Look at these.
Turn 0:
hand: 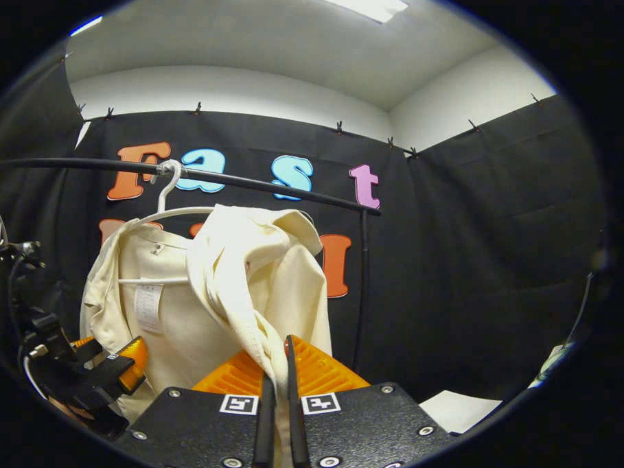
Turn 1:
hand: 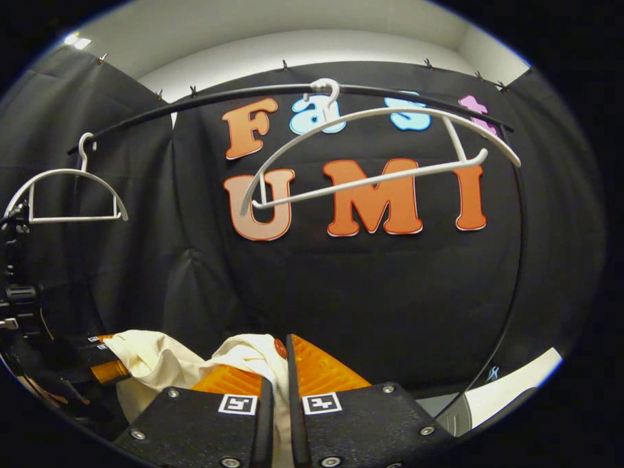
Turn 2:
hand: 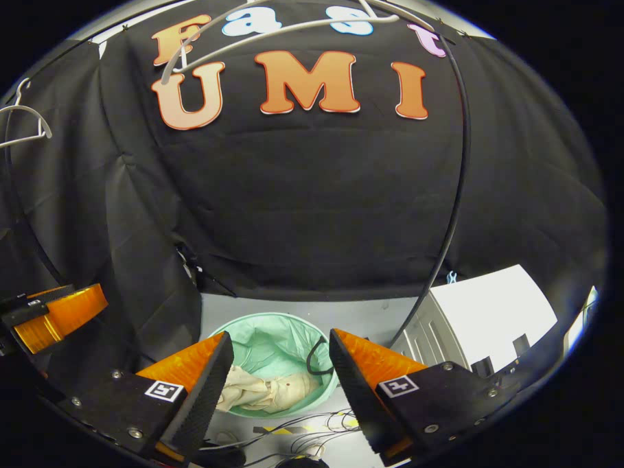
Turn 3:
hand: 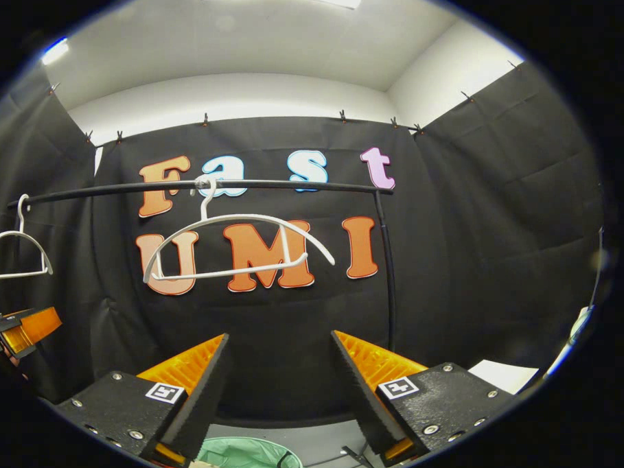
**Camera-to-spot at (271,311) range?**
33.2 inches

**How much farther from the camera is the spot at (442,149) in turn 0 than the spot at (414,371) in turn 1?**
18.5 inches

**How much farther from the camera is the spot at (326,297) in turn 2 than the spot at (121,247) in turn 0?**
35.2 inches

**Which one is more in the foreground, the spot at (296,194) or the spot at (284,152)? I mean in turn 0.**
the spot at (296,194)

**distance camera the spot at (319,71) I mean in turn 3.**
70.6 inches

